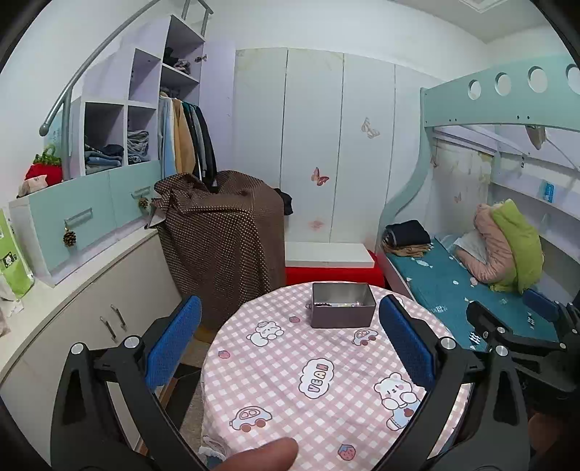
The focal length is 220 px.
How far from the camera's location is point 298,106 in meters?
1.351

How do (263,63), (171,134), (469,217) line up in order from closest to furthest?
1. (171,134)
2. (263,63)
3. (469,217)

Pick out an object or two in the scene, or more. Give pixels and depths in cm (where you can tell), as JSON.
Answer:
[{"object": "pink checked cloth", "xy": [326, 377], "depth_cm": 35.0}, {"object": "grey metal tin", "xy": [343, 305]}, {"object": "bunk bed", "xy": [467, 277], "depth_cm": 109.8}]

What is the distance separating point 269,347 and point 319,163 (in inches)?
51.85

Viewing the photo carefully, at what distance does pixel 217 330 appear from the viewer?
1096 millimetres

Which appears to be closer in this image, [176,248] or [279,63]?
[176,248]

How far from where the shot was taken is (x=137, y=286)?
714 millimetres

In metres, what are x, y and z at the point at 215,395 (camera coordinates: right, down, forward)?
(-0.133, 0.286, 0.299)

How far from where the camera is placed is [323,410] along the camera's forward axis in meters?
0.283

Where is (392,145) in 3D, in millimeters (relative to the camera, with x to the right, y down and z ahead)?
(741, -639, 1407)

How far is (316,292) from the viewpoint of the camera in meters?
0.550

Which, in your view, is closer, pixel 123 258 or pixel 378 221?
pixel 123 258

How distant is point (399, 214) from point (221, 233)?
4.364 ft

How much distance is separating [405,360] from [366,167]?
1581mm

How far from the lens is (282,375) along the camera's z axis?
0.358m

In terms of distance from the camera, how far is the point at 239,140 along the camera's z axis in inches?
56.76

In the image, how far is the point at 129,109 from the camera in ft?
2.301

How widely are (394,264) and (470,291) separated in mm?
555
